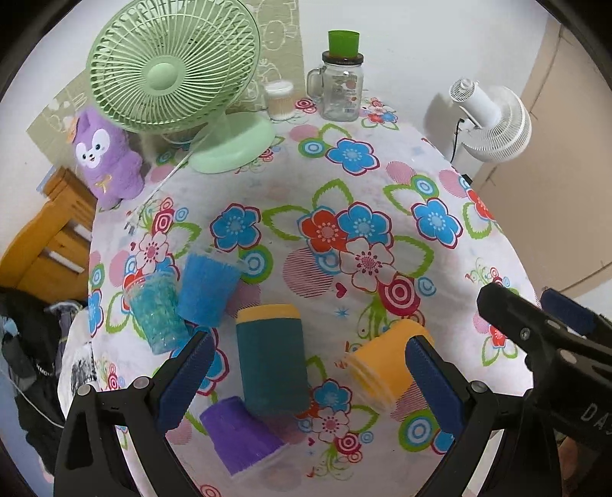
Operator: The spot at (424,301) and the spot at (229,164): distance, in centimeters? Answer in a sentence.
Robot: From the spot at (424,301) to the spot at (229,164) it is 36.2 centimeters.
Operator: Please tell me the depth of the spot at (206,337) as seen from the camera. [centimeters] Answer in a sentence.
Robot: Relative to the camera, the spot at (206,337) sits at a depth of 10.5 centimeters.
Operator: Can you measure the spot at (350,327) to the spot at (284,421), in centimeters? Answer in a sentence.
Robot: The spot at (350,327) and the spot at (284,421) are 13.3 centimeters apart.
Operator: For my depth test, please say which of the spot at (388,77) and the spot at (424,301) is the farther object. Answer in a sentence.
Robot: Of the spot at (388,77) and the spot at (424,301), the one farther from the camera is the spot at (388,77).
